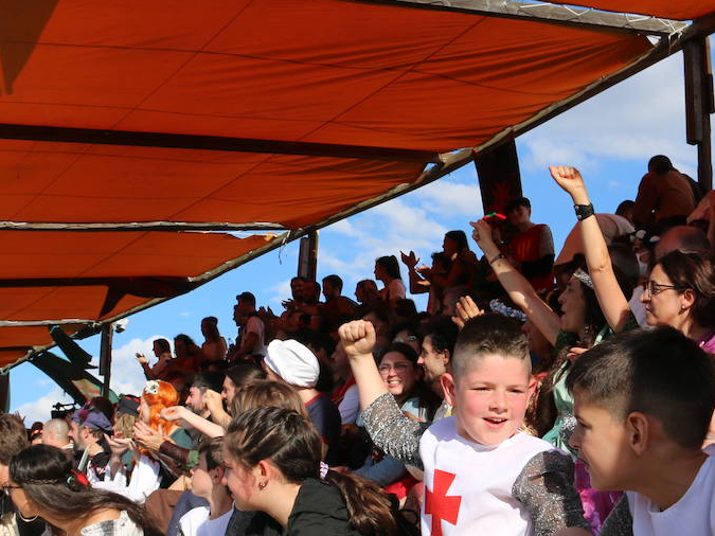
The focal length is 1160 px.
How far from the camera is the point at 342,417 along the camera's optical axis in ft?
20.9

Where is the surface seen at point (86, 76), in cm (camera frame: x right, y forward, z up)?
(-151, 638, 106)

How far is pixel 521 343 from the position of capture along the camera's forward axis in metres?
3.46

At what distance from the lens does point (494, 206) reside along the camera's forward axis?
805cm

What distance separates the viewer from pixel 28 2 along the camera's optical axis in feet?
18.2

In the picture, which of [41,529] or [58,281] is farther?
[58,281]

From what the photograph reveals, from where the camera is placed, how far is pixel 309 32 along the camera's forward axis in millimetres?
6115

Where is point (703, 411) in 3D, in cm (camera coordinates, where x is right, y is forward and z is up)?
(65, 223, -27)

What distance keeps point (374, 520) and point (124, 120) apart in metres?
4.35

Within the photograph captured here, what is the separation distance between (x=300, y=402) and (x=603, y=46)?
341 cm

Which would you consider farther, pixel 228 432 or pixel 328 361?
pixel 328 361

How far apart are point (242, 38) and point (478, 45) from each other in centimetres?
131

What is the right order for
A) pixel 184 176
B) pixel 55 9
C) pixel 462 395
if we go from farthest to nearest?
1. pixel 184 176
2. pixel 55 9
3. pixel 462 395

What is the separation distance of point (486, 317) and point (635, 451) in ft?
4.49

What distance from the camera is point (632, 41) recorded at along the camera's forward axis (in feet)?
21.9

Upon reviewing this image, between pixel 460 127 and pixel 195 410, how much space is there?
8.70ft

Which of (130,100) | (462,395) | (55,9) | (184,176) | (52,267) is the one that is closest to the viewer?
(462,395)

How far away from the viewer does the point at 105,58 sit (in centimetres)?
617

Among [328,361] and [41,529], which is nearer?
[41,529]

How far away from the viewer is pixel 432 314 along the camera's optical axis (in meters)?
7.20

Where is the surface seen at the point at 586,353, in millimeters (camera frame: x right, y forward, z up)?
(457, 2372, -173)

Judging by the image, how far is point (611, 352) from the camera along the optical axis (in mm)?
2247

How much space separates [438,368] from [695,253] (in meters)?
1.42
